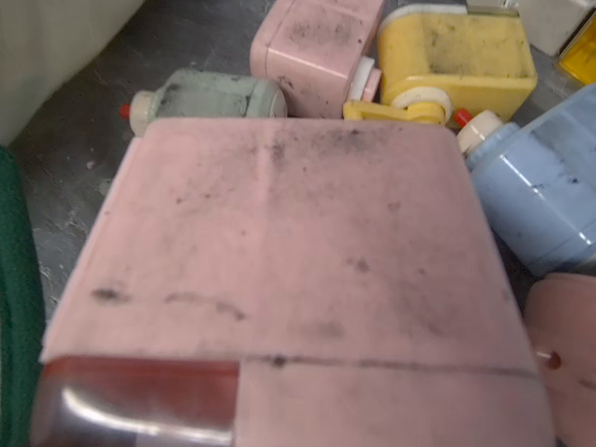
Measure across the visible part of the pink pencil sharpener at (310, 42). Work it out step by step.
True size ≈ 6.9 cm
Edges: (254, 39), (370, 47)
Size in pixels = √((370 − 254)² + (47 − 39)²) = 116 px
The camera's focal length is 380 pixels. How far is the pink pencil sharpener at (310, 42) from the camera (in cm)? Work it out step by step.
Distance = focal length × true size / size in pixels = 380 × 6.9 / 116 = 22.6 cm
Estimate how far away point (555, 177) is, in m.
0.180
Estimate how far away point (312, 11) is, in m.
0.233
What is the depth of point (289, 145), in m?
0.086
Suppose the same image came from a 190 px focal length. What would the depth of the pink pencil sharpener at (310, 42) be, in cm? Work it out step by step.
Distance = focal length × true size / size in pixels = 190 × 6.9 / 116 = 11.3 cm
